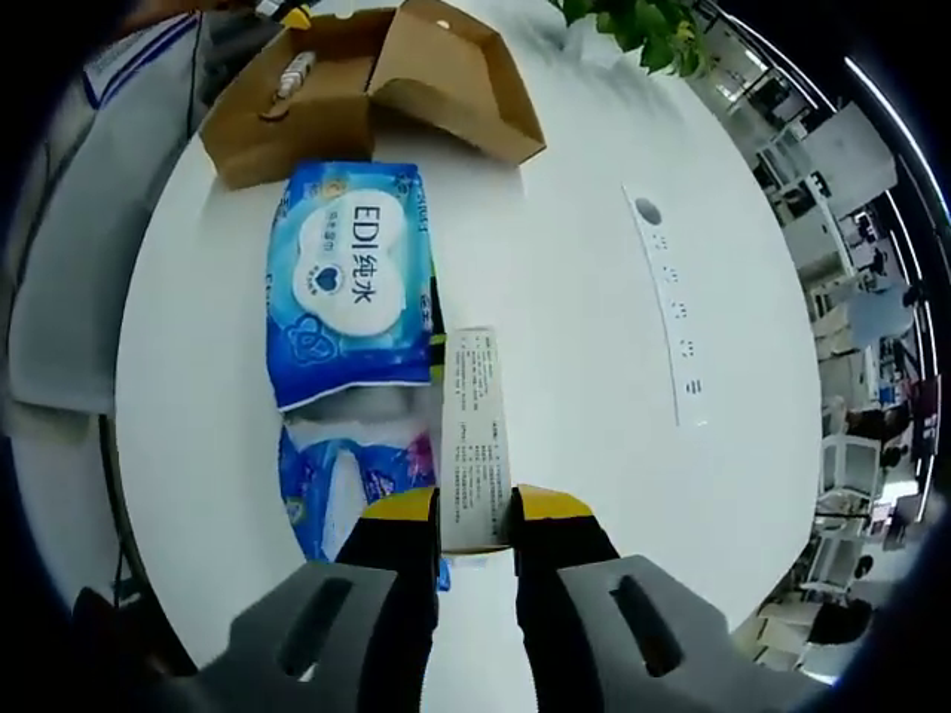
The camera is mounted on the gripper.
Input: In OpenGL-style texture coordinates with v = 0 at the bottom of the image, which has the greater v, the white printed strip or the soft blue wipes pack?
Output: The soft blue wipes pack
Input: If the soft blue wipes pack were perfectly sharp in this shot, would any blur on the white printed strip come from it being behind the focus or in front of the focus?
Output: In front of the focus
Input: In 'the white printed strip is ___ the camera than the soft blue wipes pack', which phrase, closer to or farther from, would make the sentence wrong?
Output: Farther from
